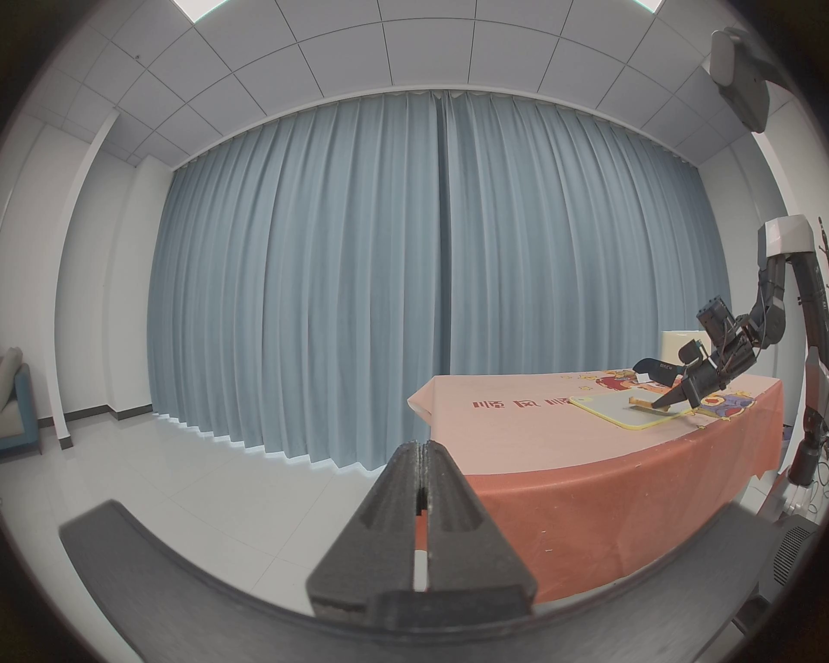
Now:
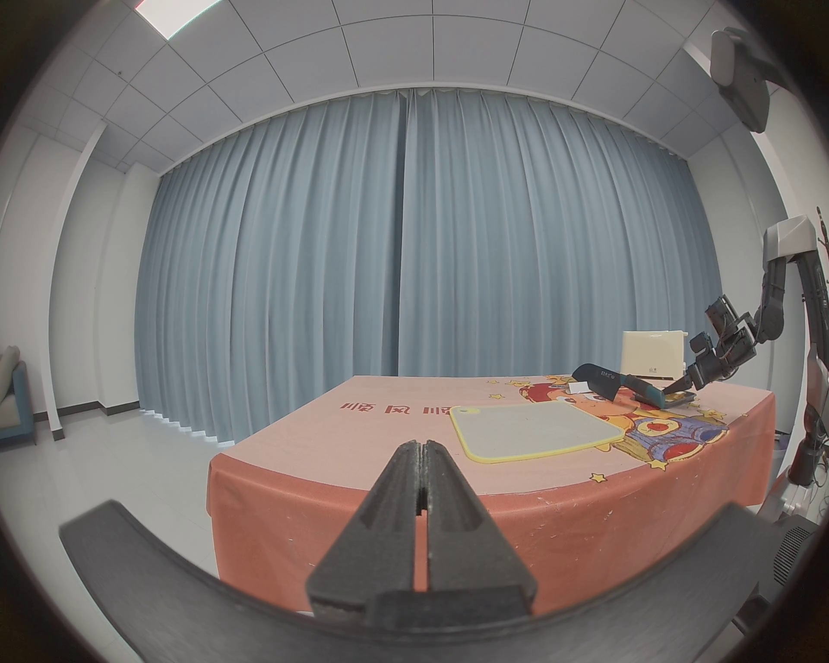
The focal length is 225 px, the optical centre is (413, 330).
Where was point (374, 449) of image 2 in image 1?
[561, 435]
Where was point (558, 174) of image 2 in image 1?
[589, 182]
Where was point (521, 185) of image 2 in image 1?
[557, 191]
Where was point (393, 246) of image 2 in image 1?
[441, 246]
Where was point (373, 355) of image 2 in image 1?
[422, 354]
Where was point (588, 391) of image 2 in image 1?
[650, 381]
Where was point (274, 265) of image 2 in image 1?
[312, 262]
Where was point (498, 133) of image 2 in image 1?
[532, 140]
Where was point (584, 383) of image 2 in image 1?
[646, 375]
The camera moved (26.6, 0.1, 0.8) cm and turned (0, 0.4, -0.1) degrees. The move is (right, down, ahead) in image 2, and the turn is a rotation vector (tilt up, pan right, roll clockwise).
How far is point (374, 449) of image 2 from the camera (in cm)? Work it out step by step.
Match in image 1: (561, 435)
Lens distortion: too large to triangulate
Depth by eye ≈ 26.9 cm
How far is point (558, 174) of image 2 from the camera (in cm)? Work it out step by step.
Match in image 1: (589, 182)
Lens distortion: too large to triangulate
Depth by eye ≈ 115.6 cm
